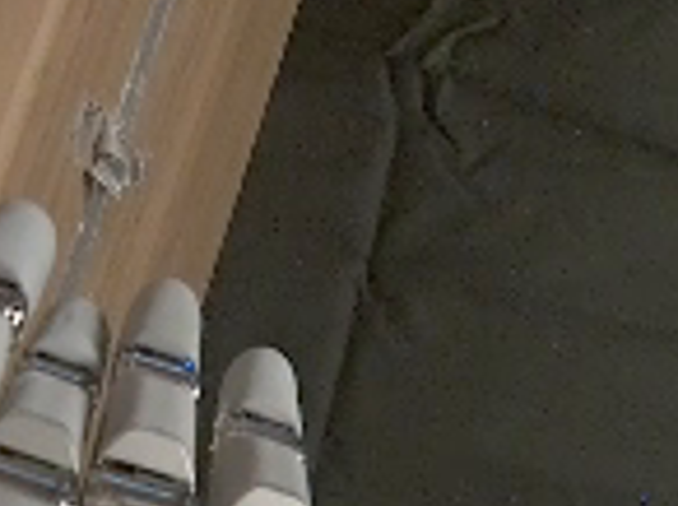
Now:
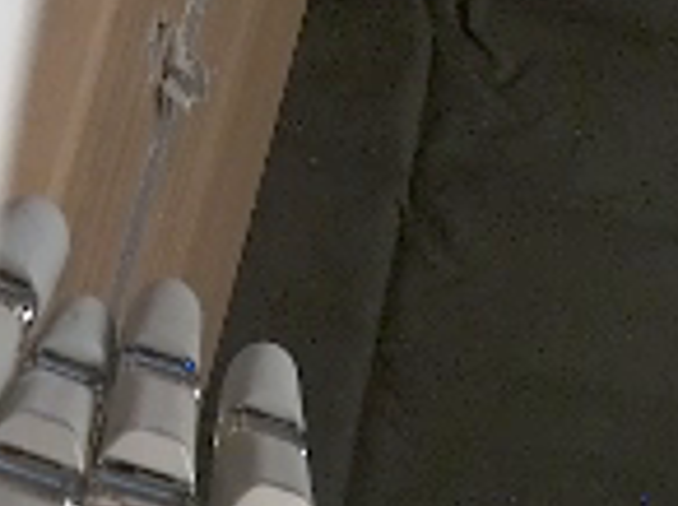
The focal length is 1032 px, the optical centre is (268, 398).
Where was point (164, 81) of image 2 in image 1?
[93, 165]
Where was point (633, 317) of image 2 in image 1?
[586, 411]
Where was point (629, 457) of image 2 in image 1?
out of view
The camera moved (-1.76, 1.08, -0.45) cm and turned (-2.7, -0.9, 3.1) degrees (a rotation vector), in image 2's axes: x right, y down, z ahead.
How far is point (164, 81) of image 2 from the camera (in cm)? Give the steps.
Same point in image 1: (93, 165)
Lens distortion: small, but non-square pixels can throw off triangulation
Estimated depth ~ 28.2 cm
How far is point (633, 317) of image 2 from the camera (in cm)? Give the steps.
Same point in image 1: (586, 411)
Lens distortion: small
Without the rotation = (586, 411) rotated by (2.7, 0.9, -3.1) degrees = (603, 345)
Disparity in x = 603 - 633 = -30 px
Pixels from centre = 603 - 268 = 335 px
Depth = (focal length * move right - pixels from centre * move ahead) / disparity = (1032 * (-1.76) - 335 * (-0.45)) / (-30) = (-1816.32 - (-150.75)) / (-30) = -1665.57 / (-30) = 55.5 cm
